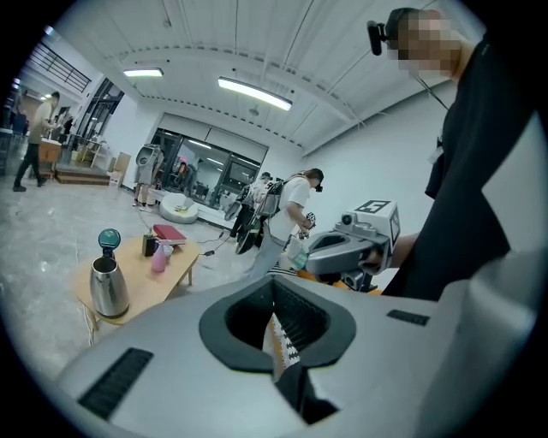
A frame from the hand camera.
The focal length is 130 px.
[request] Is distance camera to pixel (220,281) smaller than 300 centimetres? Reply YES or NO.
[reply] YES.
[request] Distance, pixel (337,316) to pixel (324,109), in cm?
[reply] 265.4 centimetres.
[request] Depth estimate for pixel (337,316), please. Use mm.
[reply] 54 millimetres.
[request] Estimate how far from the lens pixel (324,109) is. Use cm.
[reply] 173.4 centimetres.
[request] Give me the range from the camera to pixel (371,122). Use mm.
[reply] 1404 millimetres.
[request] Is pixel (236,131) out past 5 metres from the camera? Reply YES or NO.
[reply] NO.
